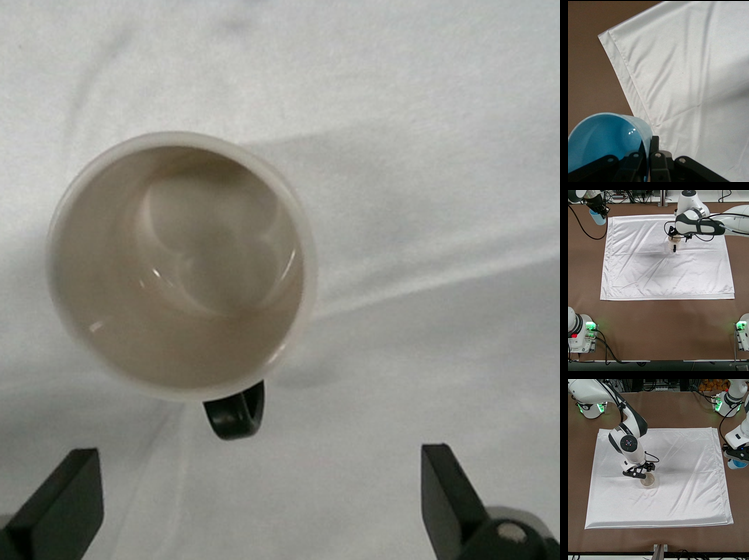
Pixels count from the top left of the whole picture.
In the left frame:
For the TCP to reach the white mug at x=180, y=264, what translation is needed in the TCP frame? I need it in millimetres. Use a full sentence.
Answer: I can touch the white mug at x=180, y=264 with my fingertips by moving 45 mm left, 44 mm up and 101 mm forward.
